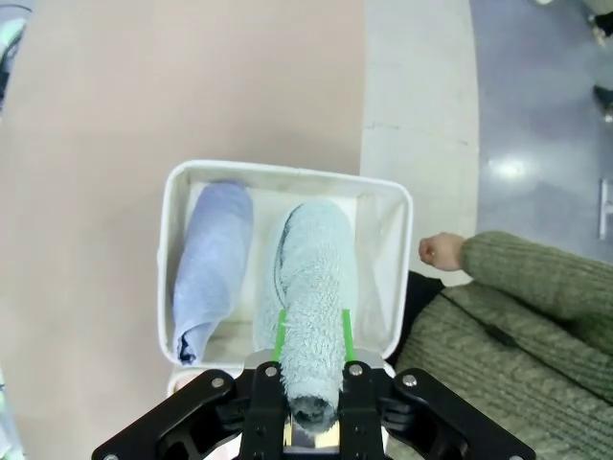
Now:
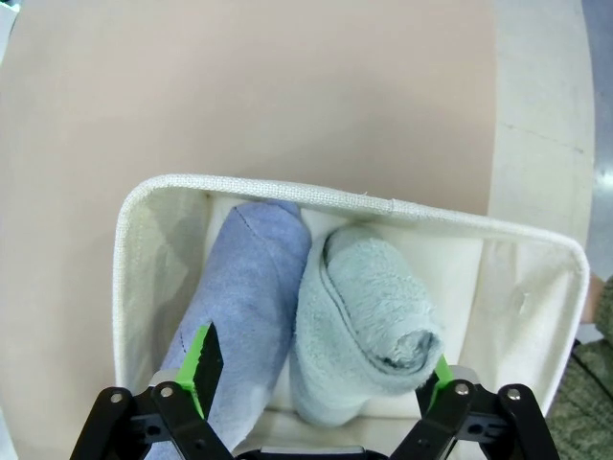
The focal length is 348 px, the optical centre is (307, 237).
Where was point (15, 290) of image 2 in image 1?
[29, 266]
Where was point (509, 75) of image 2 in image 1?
[398, 83]
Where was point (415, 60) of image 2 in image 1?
[312, 93]
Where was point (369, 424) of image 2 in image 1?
hidden
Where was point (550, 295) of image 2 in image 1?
[394, 219]
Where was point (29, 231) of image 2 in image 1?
[44, 216]
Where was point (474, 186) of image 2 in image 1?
[350, 168]
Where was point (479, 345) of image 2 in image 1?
[363, 263]
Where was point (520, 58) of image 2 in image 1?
[409, 68]
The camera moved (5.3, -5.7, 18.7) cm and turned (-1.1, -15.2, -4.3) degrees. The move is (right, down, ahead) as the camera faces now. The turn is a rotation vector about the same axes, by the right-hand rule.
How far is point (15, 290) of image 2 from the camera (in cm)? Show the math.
Same point in image 1: (29, 266)
Lens distortion: too large to triangulate
Depth ~ 30.9 cm
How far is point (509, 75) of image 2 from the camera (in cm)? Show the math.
Same point in image 1: (398, 83)
Lens distortion: too large to triangulate
Depth ~ 109.8 cm
